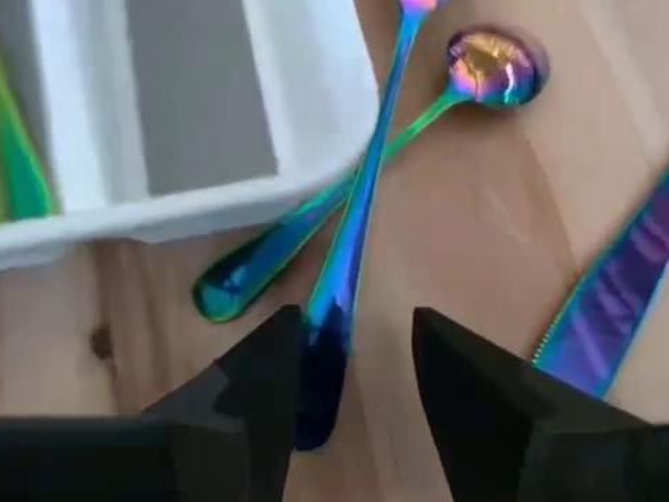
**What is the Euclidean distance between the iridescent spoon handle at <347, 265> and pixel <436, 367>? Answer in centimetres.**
3.8 cm

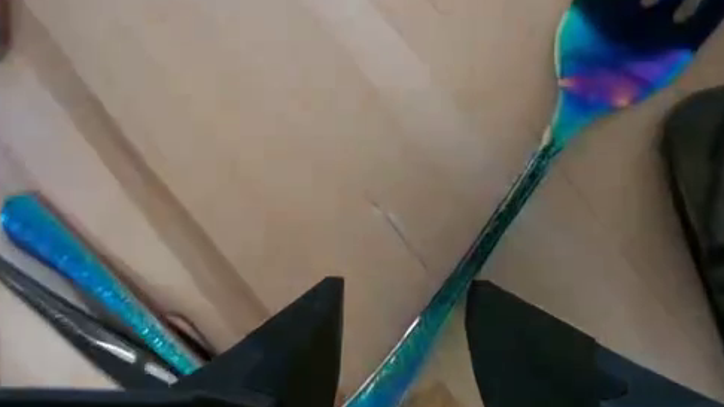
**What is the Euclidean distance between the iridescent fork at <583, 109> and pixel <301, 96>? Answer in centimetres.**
6.1 cm

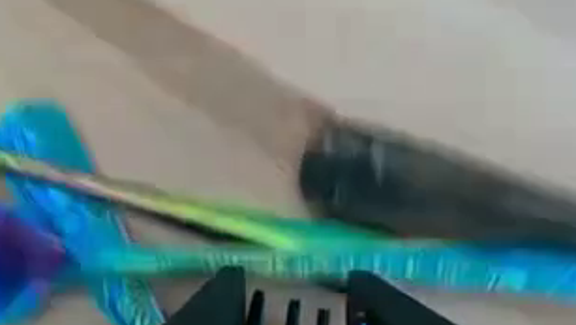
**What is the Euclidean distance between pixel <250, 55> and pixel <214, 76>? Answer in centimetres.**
0.9 cm

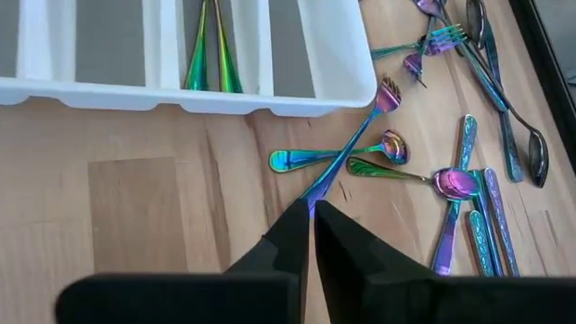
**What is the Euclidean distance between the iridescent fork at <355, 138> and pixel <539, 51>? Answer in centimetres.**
36.8 cm

